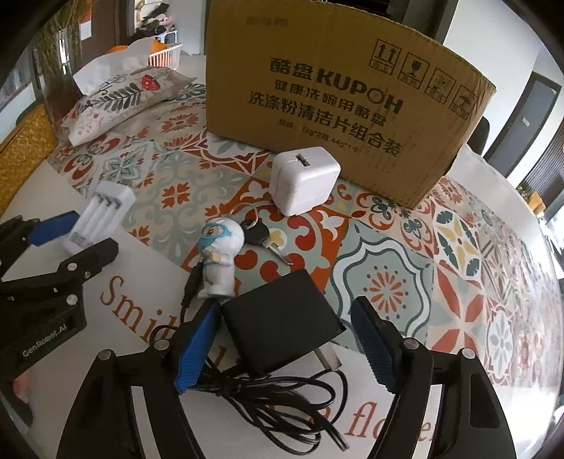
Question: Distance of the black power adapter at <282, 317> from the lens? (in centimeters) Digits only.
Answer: 10.0

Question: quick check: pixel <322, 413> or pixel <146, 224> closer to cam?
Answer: pixel <322, 413>

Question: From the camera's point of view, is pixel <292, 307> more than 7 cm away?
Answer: Yes.

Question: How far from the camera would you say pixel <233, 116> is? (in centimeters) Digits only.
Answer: 17.9

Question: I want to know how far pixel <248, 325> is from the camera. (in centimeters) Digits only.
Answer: 9.6

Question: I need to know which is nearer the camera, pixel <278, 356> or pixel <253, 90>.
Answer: pixel <278, 356>

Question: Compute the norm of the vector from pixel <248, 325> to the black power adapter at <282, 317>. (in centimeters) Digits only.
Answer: 1.6

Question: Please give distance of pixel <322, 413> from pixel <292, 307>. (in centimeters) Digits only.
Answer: 7.1

